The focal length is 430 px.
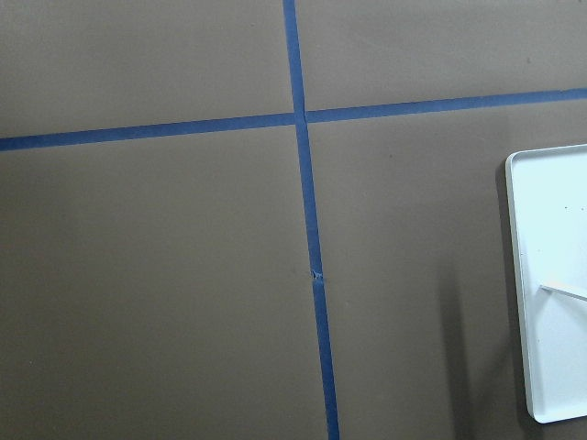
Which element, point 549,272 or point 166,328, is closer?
point 166,328

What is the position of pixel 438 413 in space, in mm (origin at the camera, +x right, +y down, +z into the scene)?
(127, 168, 374)

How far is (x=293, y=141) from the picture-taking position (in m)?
0.36

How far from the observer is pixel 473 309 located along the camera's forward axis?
0.37 meters

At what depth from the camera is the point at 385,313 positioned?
0.37 metres

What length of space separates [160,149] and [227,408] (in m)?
0.22

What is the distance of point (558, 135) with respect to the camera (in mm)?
377

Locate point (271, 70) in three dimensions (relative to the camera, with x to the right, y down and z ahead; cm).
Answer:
(-1.8, -12.6, 35.2)

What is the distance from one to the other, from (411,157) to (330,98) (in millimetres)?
85

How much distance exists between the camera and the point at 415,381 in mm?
371

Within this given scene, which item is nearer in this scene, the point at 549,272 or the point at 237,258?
the point at 237,258

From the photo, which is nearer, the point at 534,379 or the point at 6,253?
the point at 6,253

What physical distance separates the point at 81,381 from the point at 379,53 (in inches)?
14.40

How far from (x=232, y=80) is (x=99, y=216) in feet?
0.51

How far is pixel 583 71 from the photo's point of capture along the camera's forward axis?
1.237 ft

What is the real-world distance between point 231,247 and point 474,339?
0.746 feet

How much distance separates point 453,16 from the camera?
365mm

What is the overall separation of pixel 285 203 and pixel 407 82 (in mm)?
146

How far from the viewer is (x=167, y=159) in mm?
346

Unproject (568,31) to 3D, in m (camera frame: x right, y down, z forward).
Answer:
(0.243, -0.169, 0.375)

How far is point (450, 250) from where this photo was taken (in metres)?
0.37
